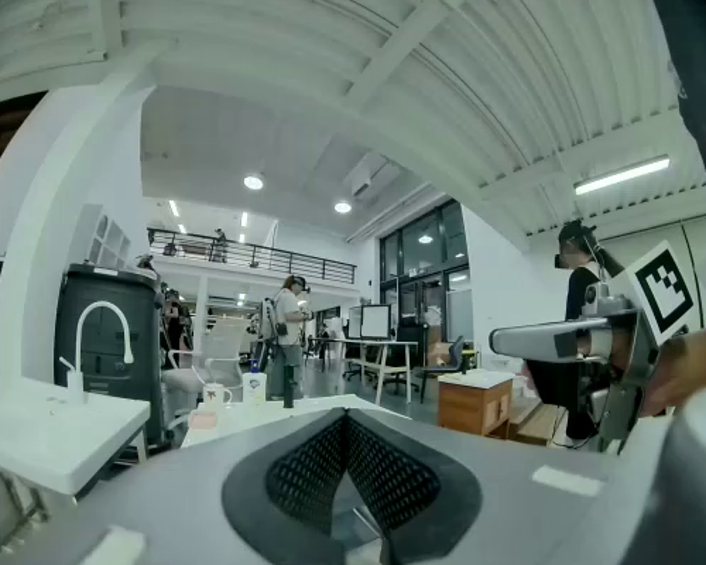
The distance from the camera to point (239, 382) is 1.34 m.
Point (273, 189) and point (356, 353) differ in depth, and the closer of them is point (356, 353).
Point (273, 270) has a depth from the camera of 6.34 m.
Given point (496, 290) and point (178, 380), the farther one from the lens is point (496, 290).
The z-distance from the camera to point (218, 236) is 6.16 m.
